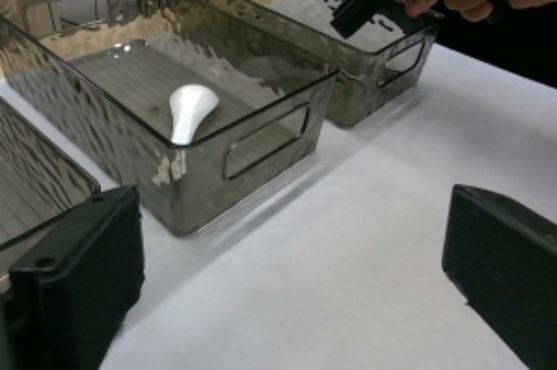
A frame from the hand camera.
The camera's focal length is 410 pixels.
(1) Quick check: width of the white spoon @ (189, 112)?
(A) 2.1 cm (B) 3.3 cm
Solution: B
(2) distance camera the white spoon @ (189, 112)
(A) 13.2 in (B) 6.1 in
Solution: A
